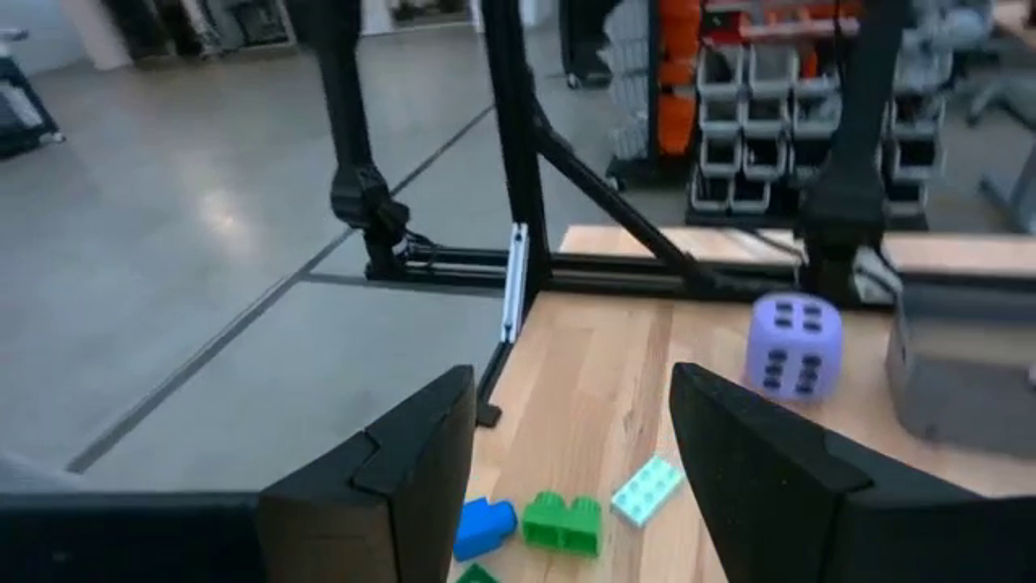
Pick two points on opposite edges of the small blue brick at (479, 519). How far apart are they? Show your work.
True size ≈ 4.2 cm
Edges: (473, 500), (490, 551)
Apparent size = √((490 - 473)² + (551 - 500)²) = 54 px
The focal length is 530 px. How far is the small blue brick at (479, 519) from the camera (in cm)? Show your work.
Depth = focal length × true size / apparent size = 530 × 4.2 / 54 = 41.2 cm
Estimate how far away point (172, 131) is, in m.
4.851
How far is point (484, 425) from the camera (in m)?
0.550
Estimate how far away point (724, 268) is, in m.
0.690
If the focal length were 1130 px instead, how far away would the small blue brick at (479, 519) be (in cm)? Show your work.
Depth = focal length × true size / apparent size = 1130 × 4.2 / 54 = 87.9 cm
